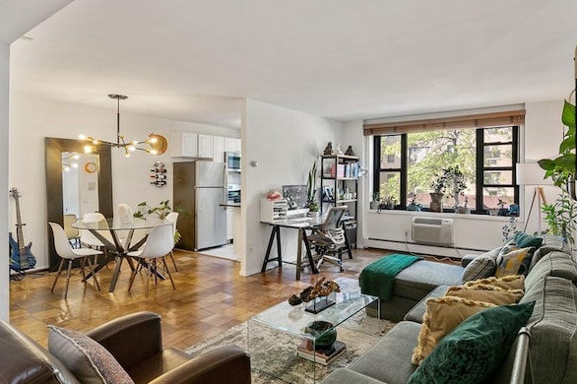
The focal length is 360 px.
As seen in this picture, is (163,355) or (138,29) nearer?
(163,355)

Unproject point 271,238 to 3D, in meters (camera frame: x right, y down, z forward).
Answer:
(-0.25, 0.68, 5.18)

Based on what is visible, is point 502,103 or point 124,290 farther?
point 502,103

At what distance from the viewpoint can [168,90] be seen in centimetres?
441

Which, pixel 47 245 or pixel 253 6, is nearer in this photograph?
pixel 253 6

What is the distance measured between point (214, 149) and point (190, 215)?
1434 millimetres

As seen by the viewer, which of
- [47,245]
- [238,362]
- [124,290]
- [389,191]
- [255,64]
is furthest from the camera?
[389,191]

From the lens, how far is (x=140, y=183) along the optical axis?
20.5ft

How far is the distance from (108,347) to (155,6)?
202 cm

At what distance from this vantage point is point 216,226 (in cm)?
682

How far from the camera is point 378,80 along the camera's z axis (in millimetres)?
4010

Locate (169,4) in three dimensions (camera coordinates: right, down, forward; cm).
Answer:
(-75, -119, 227)

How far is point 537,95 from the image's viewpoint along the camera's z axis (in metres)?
4.72

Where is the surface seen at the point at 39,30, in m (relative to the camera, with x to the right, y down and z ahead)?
(-1.84, -1.20, 2.64)

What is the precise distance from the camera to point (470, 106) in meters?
5.46

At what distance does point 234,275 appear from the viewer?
489 cm

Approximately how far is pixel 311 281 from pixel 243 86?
8.48 feet

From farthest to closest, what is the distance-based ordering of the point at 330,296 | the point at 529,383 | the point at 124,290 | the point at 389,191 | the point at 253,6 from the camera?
the point at 389,191 > the point at 124,290 > the point at 330,296 > the point at 253,6 > the point at 529,383

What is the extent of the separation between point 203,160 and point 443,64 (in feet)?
15.6

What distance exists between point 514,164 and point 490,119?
0.81 metres

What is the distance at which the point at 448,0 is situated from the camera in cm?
226

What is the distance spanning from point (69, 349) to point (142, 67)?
9.73 ft

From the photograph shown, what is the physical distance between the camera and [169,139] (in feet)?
21.7
